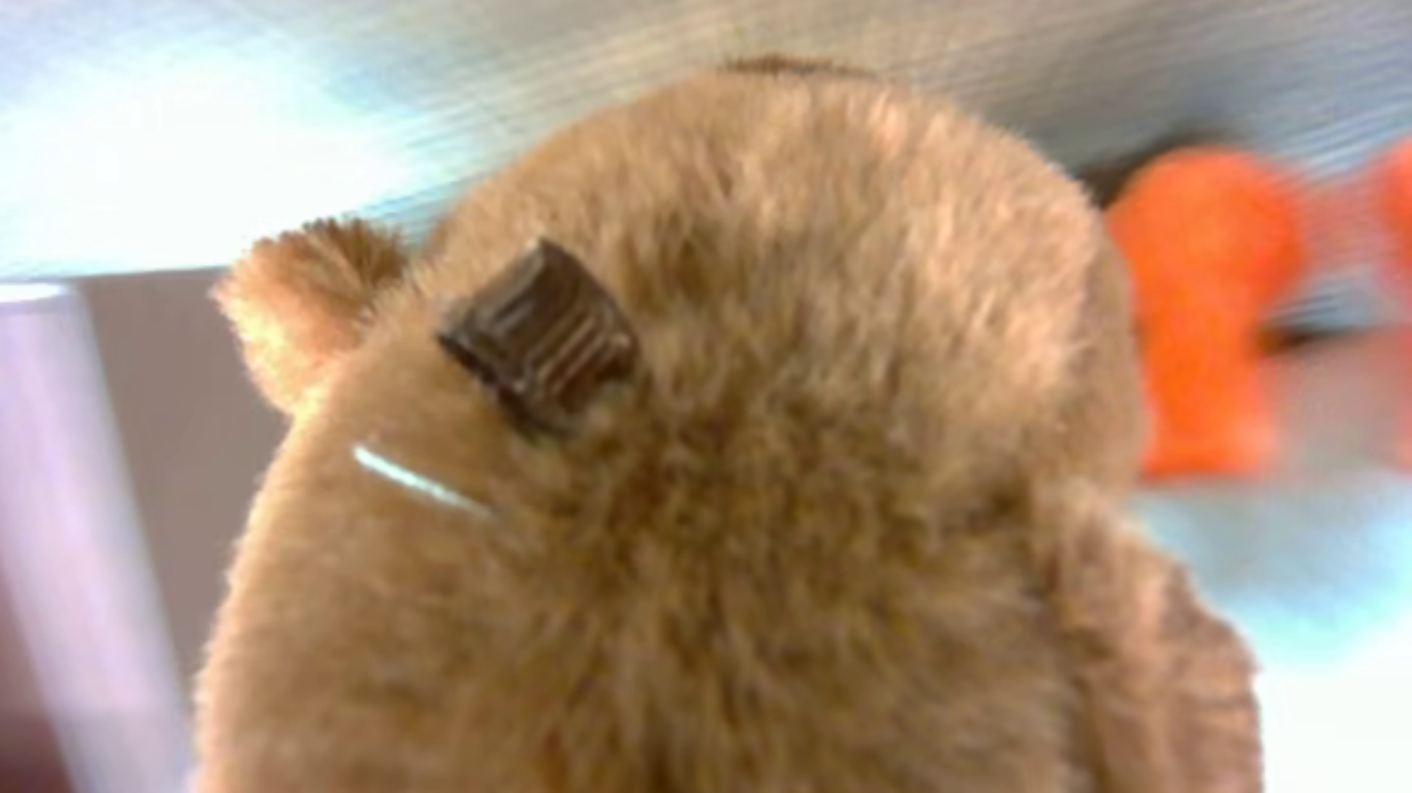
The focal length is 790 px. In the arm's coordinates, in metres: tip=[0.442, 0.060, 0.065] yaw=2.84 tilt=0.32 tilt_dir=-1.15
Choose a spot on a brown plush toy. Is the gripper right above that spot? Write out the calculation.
Brown plush toy: at (695, 562)
Going straight down, the gripper lands at: (710, 479)
Error right in the picture ~ 0.011 m
Error up in the picture ~ 0.025 m (measured parallel to the ground, though from here the point appears below the landing spot)
Picture right, in the arm's axes = (cos(yaw), sin(yaw)) = (cos(2.84), sin(2.84)) = (-0.955, 0.297)
Picture up, in the arm's axes = (-sin(yaw), cos(yaw)) = (-0.297, -0.955)
Move = error right * picture right + error up * picture up = 0.011 * (-0.955, 0.297) + 0.025 * (-0.297, -0.955) = (-0.018, -0.021) m
Goal = tip + move = (0.442, 0.060) + (-0.018, -0.021) = (0.424, 0.039) m
Length of the move = sqrt((-0.018)**2 + (-0.021)**2) = 0.028 m
Lined up (within 0.02 m)? 0.028 >= 0.02, so no
